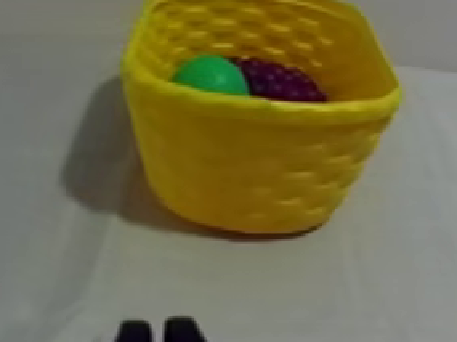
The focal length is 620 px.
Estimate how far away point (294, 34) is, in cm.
55.3
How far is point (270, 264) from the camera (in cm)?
41.2
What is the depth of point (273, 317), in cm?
37.3
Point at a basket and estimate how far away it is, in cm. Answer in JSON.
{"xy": [260, 153], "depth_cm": 38.0}
